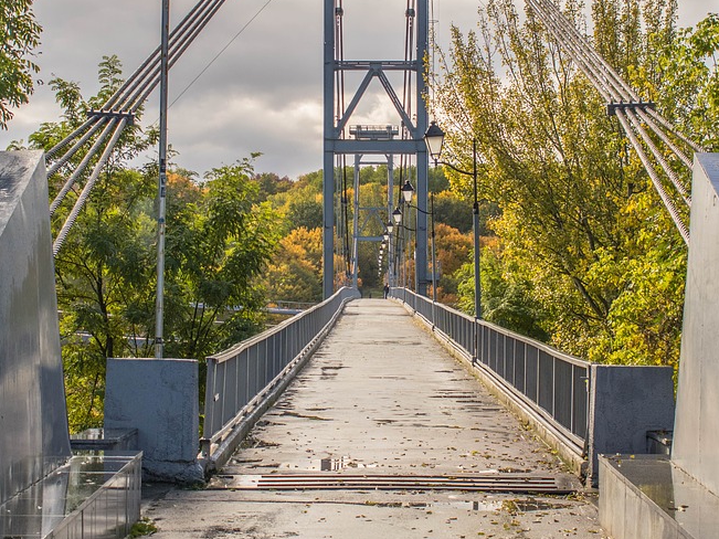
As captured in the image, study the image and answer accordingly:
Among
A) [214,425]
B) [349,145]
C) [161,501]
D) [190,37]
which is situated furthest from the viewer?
[349,145]

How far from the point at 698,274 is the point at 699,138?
36.1 feet

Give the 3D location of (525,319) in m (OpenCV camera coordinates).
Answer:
(6.86, 2.07, 51.30)

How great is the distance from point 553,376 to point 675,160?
279 inches

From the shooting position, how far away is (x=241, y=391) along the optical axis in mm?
12276

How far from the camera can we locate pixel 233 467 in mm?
10262

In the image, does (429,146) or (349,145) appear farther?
(349,145)

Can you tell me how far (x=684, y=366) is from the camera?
7.61m

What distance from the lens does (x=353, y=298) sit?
212ft

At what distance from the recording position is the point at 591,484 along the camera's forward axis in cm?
936

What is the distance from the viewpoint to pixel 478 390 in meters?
17.5

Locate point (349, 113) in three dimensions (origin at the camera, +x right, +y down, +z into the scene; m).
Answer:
(-0.38, -5.92, 46.56)

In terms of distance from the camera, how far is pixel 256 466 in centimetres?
1038

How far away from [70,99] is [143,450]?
15924mm

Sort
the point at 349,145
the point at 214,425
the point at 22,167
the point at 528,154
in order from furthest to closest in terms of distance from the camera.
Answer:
the point at 349,145, the point at 528,154, the point at 214,425, the point at 22,167

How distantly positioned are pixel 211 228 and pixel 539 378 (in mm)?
13214

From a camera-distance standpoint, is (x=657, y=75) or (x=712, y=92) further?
(x=657, y=75)

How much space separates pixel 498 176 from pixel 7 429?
57.3 ft

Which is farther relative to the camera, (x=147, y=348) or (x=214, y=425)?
(x=147, y=348)

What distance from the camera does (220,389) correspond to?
35.2 ft

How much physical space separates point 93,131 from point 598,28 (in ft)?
43.7

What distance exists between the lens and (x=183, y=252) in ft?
80.3

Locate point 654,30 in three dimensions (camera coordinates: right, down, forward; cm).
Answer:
(550, -445, 2280)
